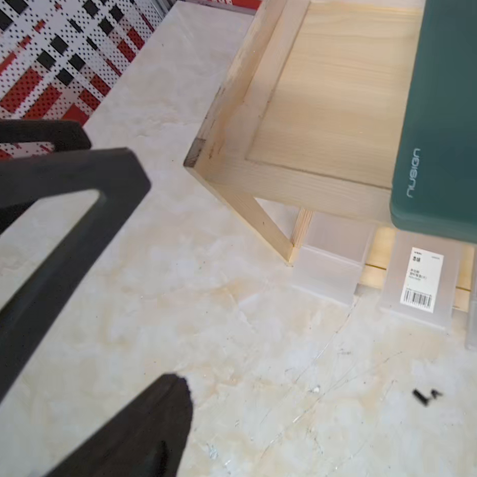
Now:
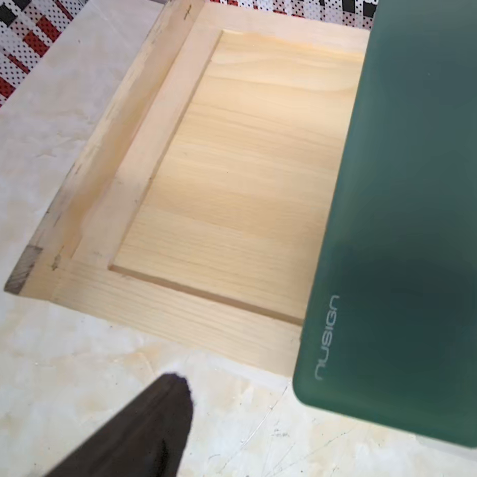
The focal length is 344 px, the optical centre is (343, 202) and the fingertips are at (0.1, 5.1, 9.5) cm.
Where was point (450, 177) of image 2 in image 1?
out of view
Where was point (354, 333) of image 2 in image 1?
[431, 176]
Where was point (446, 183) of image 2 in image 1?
out of view
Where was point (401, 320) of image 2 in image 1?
[464, 165]
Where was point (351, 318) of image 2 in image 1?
[428, 166]
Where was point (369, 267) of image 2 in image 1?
[439, 134]
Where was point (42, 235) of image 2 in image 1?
[204, 131]
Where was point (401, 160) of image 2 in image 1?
[458, 69]
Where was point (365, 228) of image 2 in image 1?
[433, 113]
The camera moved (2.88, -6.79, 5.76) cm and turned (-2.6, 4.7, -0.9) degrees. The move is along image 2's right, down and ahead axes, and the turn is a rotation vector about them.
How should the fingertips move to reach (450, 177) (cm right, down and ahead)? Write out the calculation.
In image 1: out of view, so can't triangulate
Estimated depth ≈ 15.4 cm
Right of the camera = (x - centre x) * depth / focal length = (450 - 343) * 15.4 / 344 = 4.8 cm
Down from the camera = (y - centre y) * depth / focal length = (177 - 202) * 15.4 / 344 = -1.1 cm
From the fingertips = (right, down, depth) - fingertips = (4.8, -1.1, 15.4) - (0.1, 5.1, 9.5) = (4.7, -6.2, 5.9) cm
Between the fingers? no
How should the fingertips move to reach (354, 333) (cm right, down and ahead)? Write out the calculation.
In image 1: (431, 176)
Lens distortion: small
Without the rotation = (431, 176) rotated by (2.6, -4.7, 0.9) degrees = (402, 162)
Disparity in y = 162 - 333 = -171 px
Pixels from centre = 162 - 202 = -40 px
Depth = (focal length * move down - pixels from centre * move ahead) / disparity = (344 * (-6.79) - (-40) * 5.76) / (-171) = (-2335.76 - (-230.4)) / (-171) = -2105.36 / (-171) = 12.3 cm
Right of the camera ≈ 0.4 cm
Down from the camera ≈ 4.3 cm
From the fingertips = (right, down, depth) - fingertips = (0.4, 4.3, 12.3) - (0.1, 5.1, 9.5) = (0.3, -0.8, 2.8) cm
Between the fingers? no
